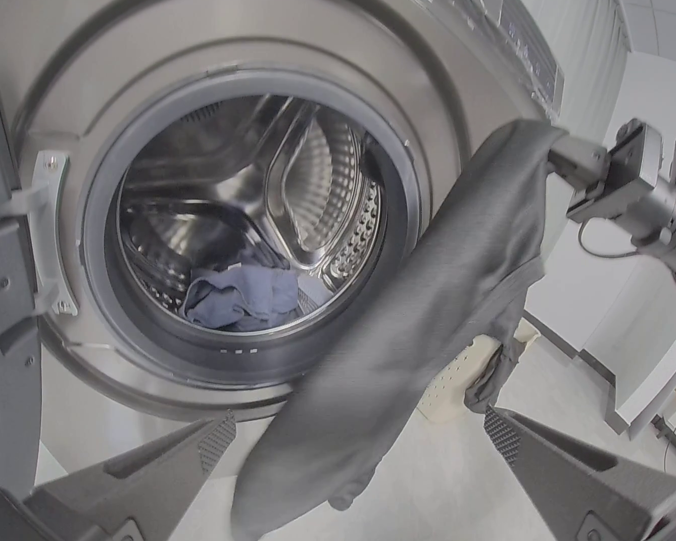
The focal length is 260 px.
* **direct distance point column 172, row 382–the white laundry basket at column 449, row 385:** 660 mm
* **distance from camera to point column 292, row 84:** 156 mm
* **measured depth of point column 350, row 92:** 175 mm
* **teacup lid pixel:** no teacup lid in this image
